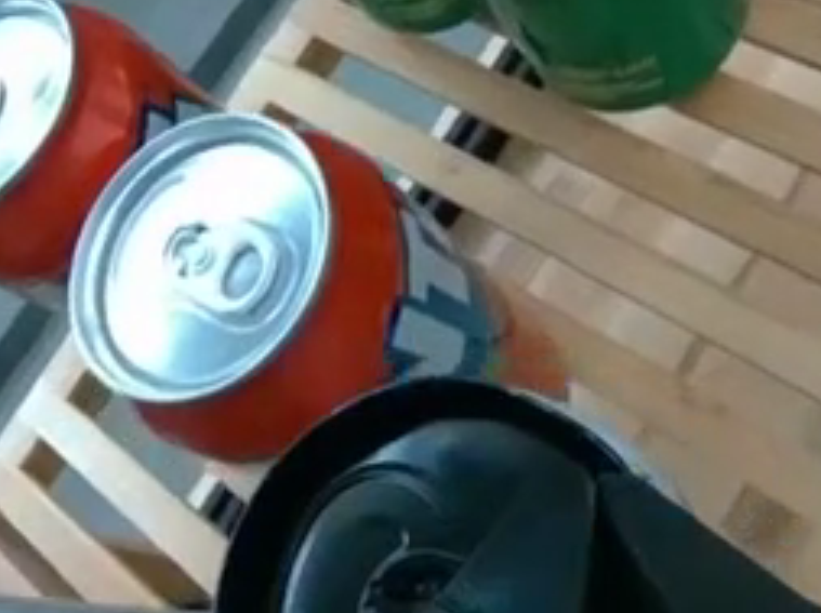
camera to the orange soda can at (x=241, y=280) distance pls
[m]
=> 0.179
